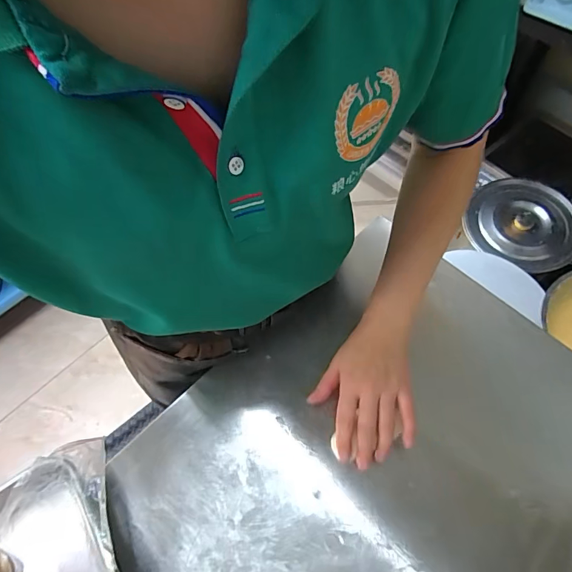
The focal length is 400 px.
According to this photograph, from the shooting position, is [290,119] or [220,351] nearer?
[290,119]

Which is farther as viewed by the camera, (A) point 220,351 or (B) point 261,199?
(A) point 220,351

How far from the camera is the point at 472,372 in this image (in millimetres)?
534

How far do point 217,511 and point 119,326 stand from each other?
0.236 m

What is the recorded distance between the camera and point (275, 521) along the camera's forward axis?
0.420 m

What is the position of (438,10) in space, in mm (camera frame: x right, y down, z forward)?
(85, -153, 218)

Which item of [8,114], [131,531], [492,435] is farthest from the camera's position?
[492,435]

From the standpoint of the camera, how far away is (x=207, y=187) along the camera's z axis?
0.719 ft

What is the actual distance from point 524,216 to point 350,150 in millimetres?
1115

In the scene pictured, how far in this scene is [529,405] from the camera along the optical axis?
0.489 metres

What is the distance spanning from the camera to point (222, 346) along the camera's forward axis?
18.20 inches

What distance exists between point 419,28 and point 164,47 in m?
0.140

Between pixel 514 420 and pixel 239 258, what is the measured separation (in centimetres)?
43.8

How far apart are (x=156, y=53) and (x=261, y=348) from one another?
1.237 ft

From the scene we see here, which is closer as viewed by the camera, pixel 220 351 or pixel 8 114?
pixel 8 114

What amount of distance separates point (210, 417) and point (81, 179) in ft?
1.162

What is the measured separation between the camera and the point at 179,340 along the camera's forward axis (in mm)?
457

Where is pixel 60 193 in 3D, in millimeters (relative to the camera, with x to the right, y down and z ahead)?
(-104, -43, 190)

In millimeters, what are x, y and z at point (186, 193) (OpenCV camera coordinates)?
(-53, -49, 215)

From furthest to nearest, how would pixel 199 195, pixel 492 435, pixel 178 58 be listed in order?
pixel 492 435, pixel 199 195, pixel 178 58

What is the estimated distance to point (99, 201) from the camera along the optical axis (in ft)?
0.650

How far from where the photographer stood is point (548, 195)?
1.134 meters

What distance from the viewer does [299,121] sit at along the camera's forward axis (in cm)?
21.2
